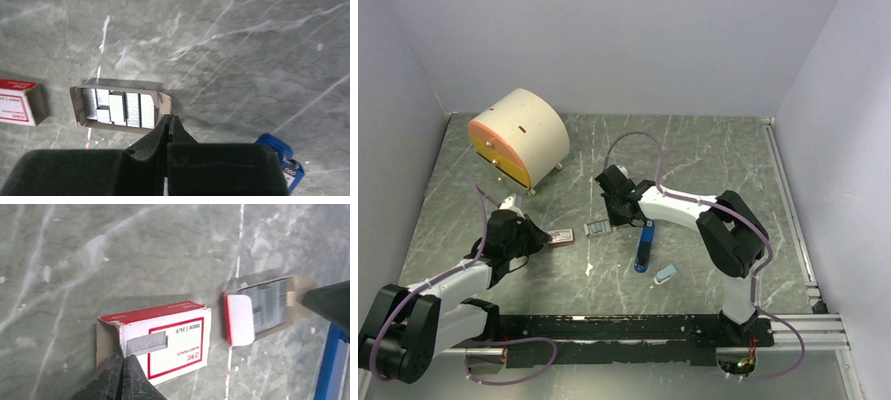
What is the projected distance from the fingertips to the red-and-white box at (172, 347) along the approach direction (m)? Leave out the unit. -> 0.016
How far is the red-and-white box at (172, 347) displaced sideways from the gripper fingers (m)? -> right: 0.025
